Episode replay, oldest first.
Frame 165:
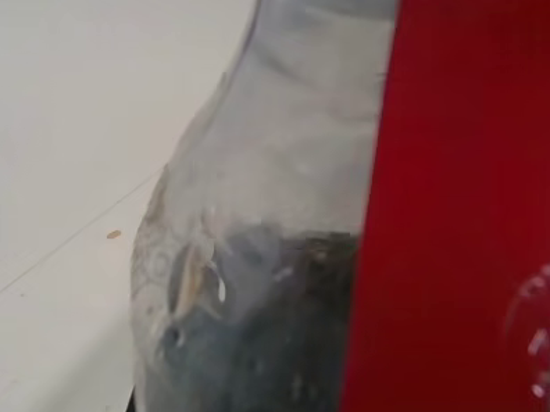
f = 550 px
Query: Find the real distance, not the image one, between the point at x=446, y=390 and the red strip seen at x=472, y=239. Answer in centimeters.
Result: 2.2
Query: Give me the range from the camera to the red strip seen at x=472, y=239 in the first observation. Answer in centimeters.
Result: 7.7
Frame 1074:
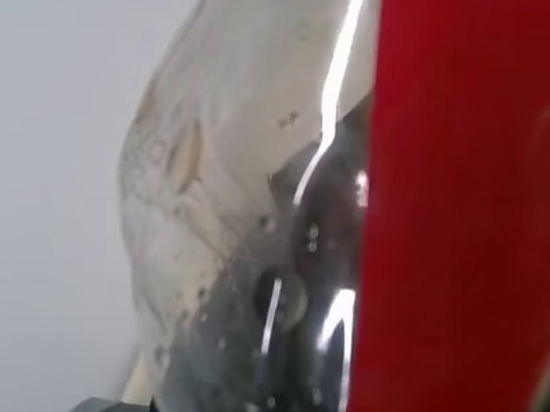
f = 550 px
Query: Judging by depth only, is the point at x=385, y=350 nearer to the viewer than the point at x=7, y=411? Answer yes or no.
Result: Yes.
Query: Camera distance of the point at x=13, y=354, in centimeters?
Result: 46.5
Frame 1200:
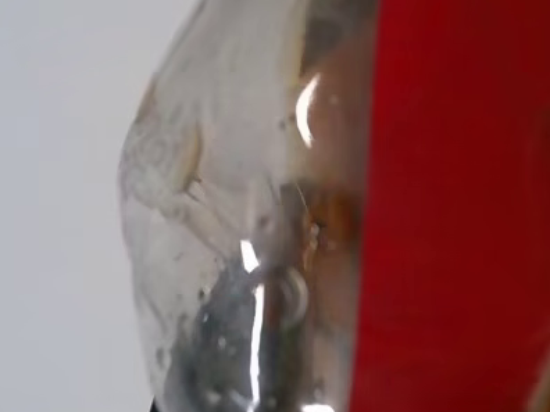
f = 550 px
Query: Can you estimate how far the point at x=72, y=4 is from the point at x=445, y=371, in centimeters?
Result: 25.0
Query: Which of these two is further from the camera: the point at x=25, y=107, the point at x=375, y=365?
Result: point at x=25, y=107
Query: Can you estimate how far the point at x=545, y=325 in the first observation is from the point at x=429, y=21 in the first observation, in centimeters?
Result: 4.8
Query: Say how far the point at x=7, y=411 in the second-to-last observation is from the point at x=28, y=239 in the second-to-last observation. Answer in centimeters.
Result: 14.1
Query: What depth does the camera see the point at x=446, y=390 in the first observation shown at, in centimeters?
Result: 7.9
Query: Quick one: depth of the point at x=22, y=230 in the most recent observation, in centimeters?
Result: 29.9
